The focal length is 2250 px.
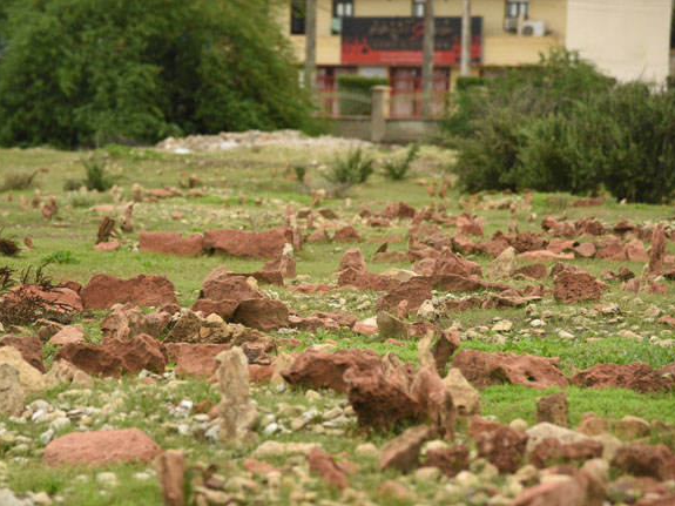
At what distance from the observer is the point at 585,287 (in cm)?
1569

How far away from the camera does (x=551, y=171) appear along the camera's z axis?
37.6 m

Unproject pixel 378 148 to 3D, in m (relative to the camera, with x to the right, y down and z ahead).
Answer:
(1.17, -2.99, 64.31)

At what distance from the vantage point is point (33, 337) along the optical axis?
38.1 ft

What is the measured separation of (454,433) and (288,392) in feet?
5.76

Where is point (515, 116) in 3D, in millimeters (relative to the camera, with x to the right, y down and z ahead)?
(3392, -2589, 42853)

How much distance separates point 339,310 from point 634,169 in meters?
21.5

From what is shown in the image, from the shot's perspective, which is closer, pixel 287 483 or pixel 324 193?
pixel 287 483

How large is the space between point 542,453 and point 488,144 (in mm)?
33449

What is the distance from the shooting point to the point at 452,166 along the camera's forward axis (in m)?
44.2

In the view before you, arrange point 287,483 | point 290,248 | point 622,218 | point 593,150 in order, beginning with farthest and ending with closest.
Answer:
1. point 593,150
2. point 622,218
3. point 290,248
4. point 287,483

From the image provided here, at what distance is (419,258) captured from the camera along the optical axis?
802 inches

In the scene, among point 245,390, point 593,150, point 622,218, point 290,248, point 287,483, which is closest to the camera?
point 287,483

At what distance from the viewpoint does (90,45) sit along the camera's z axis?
6654 cm

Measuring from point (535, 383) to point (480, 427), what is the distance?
7.61 feet

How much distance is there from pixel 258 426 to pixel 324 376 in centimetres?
125

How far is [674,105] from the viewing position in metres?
37.7

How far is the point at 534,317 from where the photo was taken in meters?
14.6

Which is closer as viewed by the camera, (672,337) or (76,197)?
(672,337)

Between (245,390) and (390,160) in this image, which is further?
(390,160)

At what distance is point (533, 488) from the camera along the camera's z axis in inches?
259

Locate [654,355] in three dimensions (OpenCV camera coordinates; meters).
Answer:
(1.66, 0.54, 11.83)

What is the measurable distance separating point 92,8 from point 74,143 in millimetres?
5291
